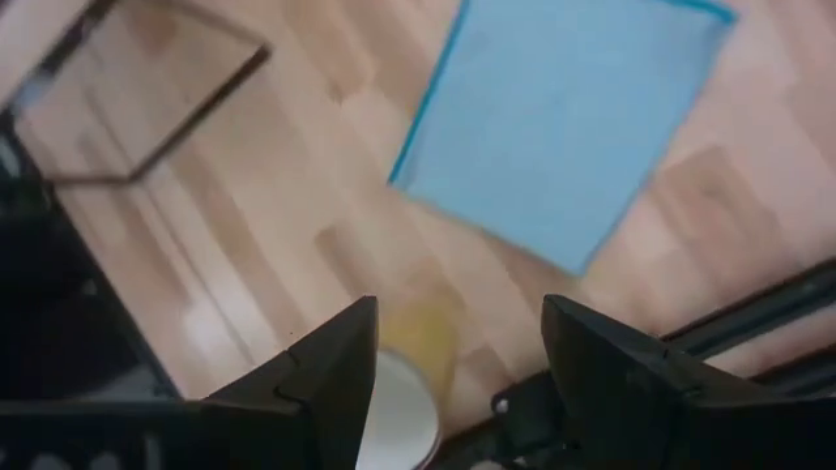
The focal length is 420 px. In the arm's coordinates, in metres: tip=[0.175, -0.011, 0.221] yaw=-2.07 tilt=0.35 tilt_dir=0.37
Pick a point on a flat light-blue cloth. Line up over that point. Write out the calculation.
Flat light-blue cloth: at (574, 124)
Where the gripper would land: (513, 223)
Offset right in the image ≈ 0.040 m
Offset up in the image ≈ 0.072 m
Image right, in the arm's axes = (cos(yaw), sin(yaw)) = (cos(-2.07), sin(-2.07)) = (-0.479, -0.878)
Image up, in the arm's axes = (-sin(yaw), cos(yaw)) = (0.878, -0.479)
Move = offset right × image right + offset up × image up = 0.040 × (-0.479, -0.878) + 0.072 × (0.878, -0.479) = (0.044, -0.070) m
New position = tip + move = (0.175, -0.011) + (0.044, -0.070) = (0.219, -0.081) m
Distance to move = √(0.044² + (-0.070)²) = 0.083 m
Lined up before moving (within 0.02 m)? 0.083 ≥ 0.02, so no
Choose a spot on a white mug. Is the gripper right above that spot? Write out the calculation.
White mug: at (397, 417)
Where the gripper would land: (513, 223)
Offset right in the image ≈ -0.053 m
Offset up in the image ≈ -0.099 m
Image right, in the arm's axes = (cos(yaw), sin(yaw)) = (cos(-2.07), sin(-2.07)) = (-0.479, -0.878)
Image up, in the arm's axes = (-sin(yaw), cos(yaw)) = (0.878, -0.479)
Move = offset right × image right + offset up × image up = -0.053 × (-0.479, -0.878) + (-0.099) × (0.878, -0.479) = (-0.062, 0.094) m
New position = tip + move = (0.175, -0.011) + (-0.062, 0.094) = (0.113, 0.083) m
Distance to move = √((-0.062)² + 0.094²) = 0.113 m
Lined up (within 0.02 m)? 0.113 ≥ 0.02, so no
